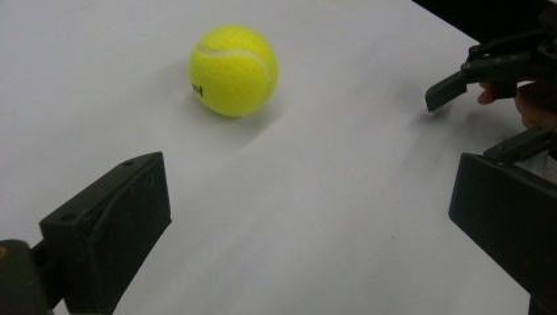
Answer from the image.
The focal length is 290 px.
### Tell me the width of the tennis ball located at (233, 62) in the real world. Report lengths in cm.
Just about 6.1 centimetres.

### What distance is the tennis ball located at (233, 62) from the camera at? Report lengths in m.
The tennis ball located at (233, 62) sits about 0.186 metres away.

